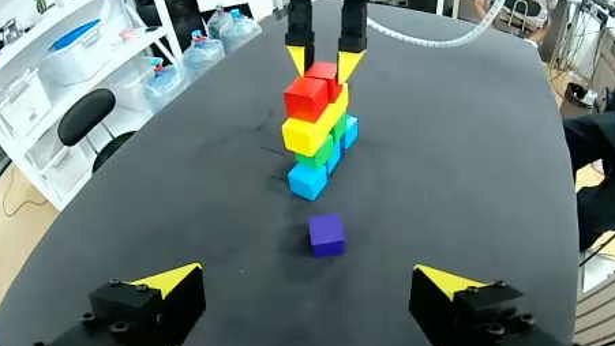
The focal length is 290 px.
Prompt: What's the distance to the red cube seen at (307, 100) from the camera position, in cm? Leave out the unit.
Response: 24.8

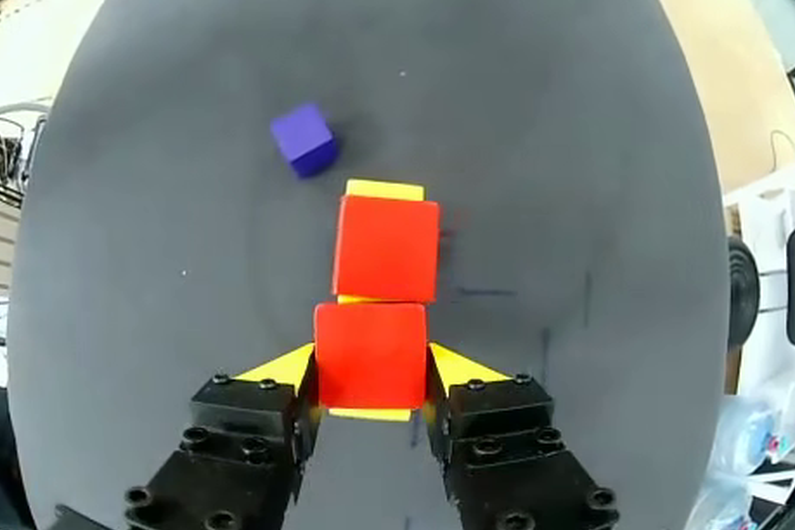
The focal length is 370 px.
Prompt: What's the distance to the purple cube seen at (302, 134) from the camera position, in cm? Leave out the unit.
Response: 21.1

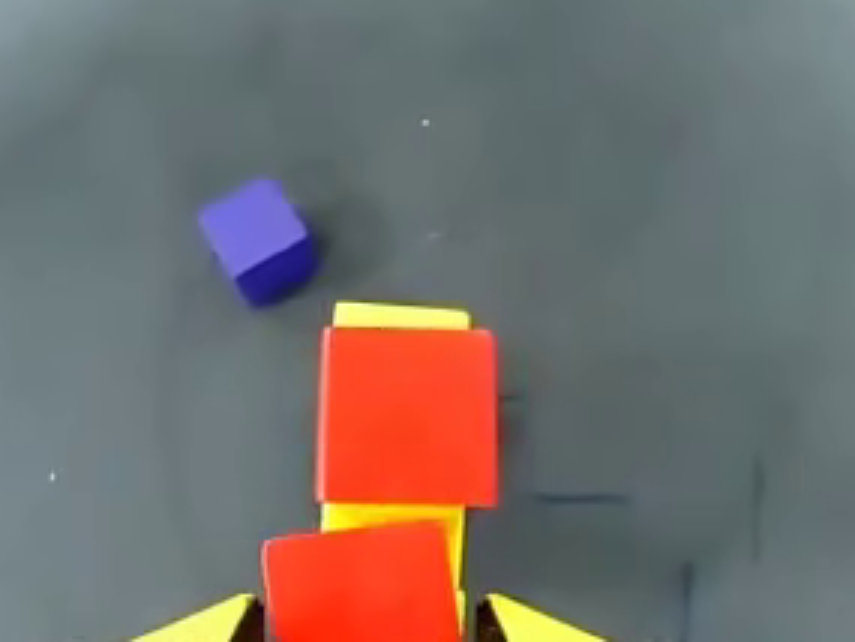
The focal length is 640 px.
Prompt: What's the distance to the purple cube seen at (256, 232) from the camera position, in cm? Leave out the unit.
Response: 21.0

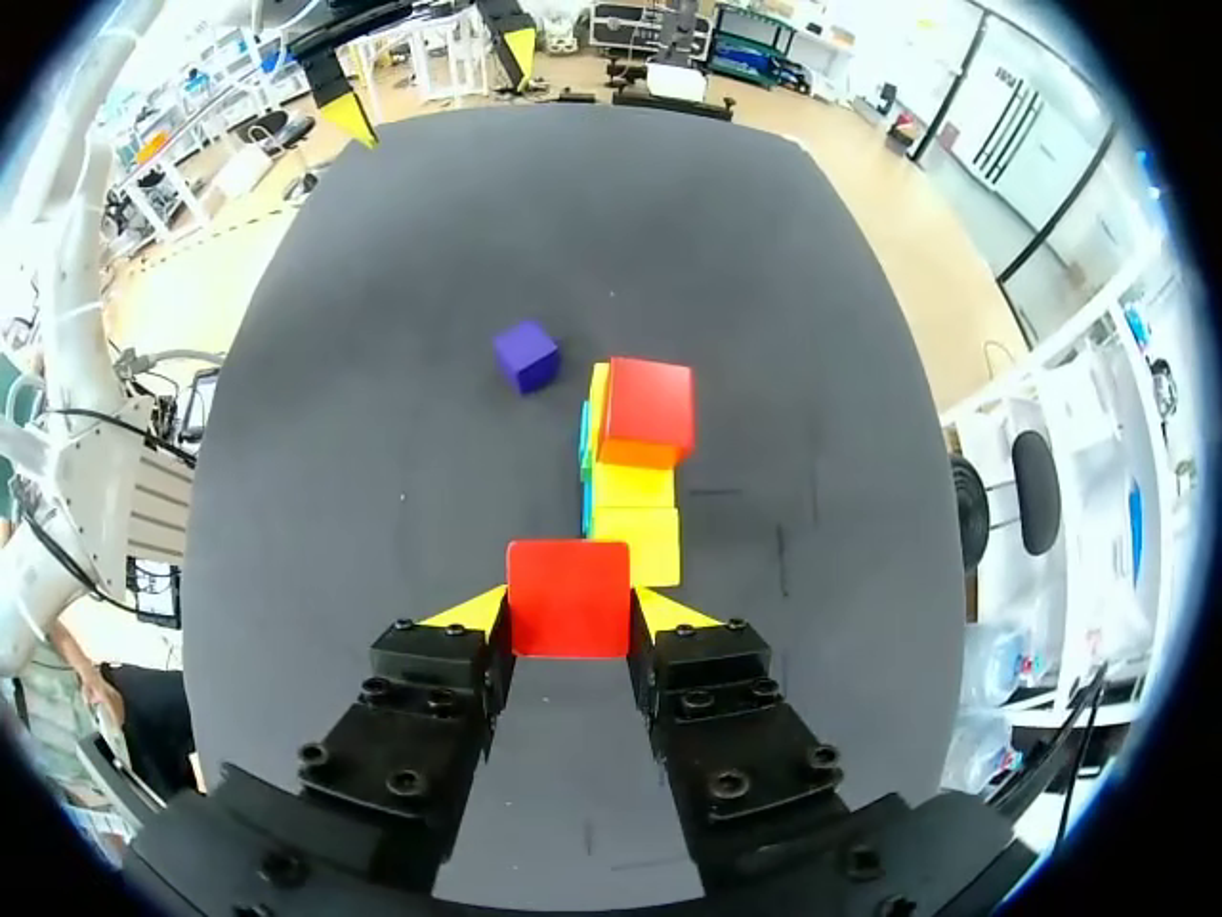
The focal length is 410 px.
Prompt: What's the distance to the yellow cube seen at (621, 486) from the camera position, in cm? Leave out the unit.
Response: 15.2

